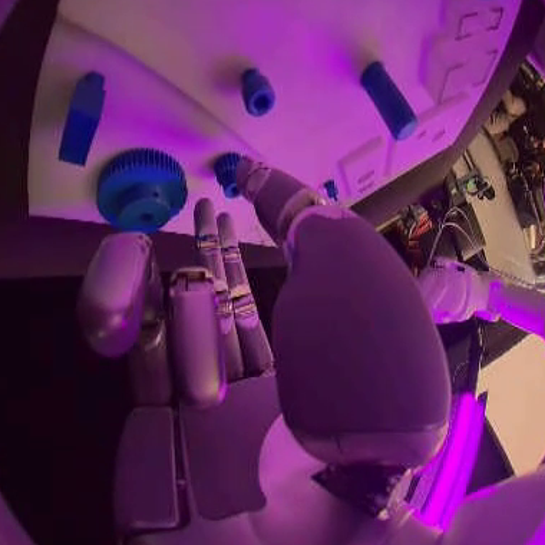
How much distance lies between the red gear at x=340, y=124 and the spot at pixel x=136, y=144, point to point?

not visible

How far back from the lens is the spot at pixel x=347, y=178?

21.5 cm

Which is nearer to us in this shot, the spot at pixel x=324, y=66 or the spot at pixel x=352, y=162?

the spot at pixel x=324, y=66

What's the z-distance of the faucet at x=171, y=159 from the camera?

no faucet visible

